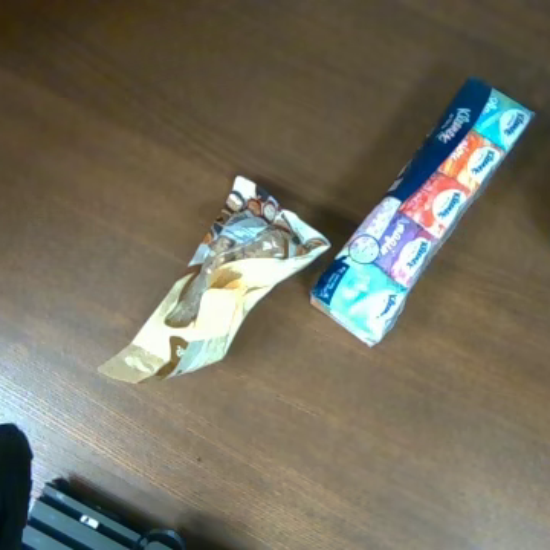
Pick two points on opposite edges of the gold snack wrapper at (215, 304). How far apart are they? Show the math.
Physical size ≈ 17.8 cm
Edges: (163, 377), (285, 209)
Size in the image = √((285 − 163)² + (377 − 209)²) = 208 px
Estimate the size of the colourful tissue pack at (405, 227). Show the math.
Physical size ≈ 26.4 cm
Edges: (341, 324), (497, 92)
Size in the image = √((497 − 341)² + (324 − 92)²) = 280 px
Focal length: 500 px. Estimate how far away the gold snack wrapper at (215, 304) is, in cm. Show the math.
Distance = focal length × physical size / size in the image = 500 × 17.8 / 208 = 42.8 cm
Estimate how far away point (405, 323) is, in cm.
47.7
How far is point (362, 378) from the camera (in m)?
0.464
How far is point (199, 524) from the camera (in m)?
0.431
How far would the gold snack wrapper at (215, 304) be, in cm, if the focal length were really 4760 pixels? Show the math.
Distance = focal length × physical size / size in the image = 4760 × 17.8 / 208 = 407.3 cm
